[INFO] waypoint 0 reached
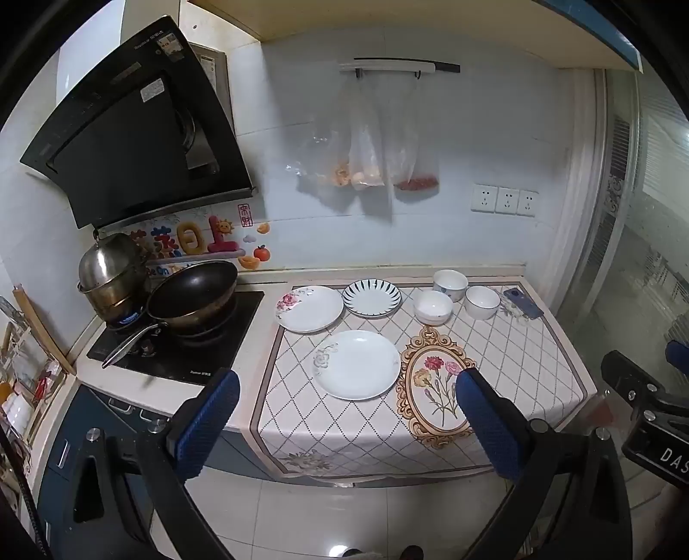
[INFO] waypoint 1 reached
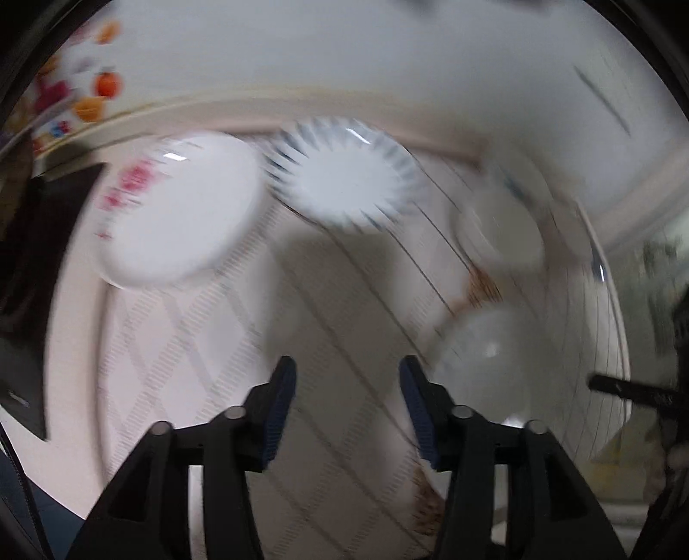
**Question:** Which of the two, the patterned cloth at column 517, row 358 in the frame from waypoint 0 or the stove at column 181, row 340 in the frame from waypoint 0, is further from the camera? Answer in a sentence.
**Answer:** Measured from the camera, the farther of the patterned cloth at column 517, row 358 in the frame from waypoint 0 and the stove at column 181, row 340 in the frame from waypoint 0 is the stove.

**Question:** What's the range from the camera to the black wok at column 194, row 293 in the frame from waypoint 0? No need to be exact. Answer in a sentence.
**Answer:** The depth of the black wok at column 194, row 293 in the frame from waypoint 0 is 79 centimetres.

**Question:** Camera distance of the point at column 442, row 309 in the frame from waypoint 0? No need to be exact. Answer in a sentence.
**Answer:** Measured from the camera, the point at column 442, row 309 in the frame from waypoint 0 is 72 centimetres away.

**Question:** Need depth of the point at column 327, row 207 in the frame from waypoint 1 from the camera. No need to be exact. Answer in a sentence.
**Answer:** The z-distance from the camera to the point at column 327, row 207 in the frame from waypoint 1 is 31 centimetres.

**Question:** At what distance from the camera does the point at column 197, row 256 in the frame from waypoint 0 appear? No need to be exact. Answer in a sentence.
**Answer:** In camera coordinates, the point at column 197, row 256 in the frame from waypoint 0 has a depth of 89 centimetres.

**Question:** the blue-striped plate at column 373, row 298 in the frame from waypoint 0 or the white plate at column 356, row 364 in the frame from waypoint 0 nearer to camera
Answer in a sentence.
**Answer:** Between the blue-striped plate at column 373, row 298 in the frame from waypoint 0 and the white plate at column 356, row 364 in the frame from waypoint 0, the one closer to the camera is the white plate.

